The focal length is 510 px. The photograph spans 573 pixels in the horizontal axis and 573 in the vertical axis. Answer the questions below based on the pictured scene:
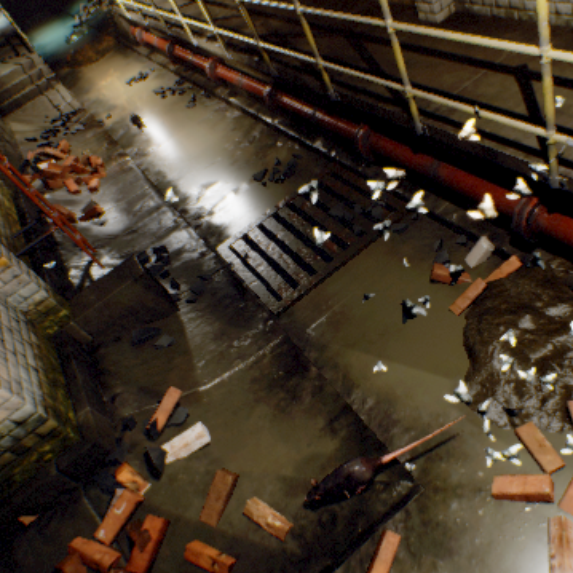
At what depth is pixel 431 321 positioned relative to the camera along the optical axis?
12.2 feet

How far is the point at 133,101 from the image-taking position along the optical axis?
10094 mm

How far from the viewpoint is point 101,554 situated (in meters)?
3.25

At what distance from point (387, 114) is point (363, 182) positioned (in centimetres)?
114

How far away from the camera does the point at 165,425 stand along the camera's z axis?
12.2 feet

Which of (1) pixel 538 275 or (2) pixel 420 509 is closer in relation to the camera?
(2) pixel 420 509

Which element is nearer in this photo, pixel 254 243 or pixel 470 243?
pixel 470 243

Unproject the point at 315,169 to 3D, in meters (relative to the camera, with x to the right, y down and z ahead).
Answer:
(0.36, -1.31, 5.86)

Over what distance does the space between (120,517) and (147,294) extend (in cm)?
192

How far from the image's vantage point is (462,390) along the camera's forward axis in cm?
80

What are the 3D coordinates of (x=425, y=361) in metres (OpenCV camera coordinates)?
(1.00, 0.54, 3.53)

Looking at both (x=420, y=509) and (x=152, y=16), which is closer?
(x=420, y=509)

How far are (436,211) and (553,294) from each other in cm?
135

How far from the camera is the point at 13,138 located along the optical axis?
973 centimetres

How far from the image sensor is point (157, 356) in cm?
438

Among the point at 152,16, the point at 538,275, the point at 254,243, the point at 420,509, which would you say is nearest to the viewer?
the point at 420,509

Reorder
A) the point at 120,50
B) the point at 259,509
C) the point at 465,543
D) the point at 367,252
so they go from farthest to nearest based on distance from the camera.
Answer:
the point at 120,50 > the point at 367,252 > the point at 259,509 > the point at 465,543

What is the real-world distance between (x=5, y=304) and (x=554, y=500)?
394cm

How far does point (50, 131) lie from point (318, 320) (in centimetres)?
773

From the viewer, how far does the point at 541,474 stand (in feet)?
8.58

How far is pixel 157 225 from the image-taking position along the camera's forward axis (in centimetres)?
621

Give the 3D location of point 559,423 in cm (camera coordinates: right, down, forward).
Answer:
(162, 81, 280)

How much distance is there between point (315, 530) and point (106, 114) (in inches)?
366
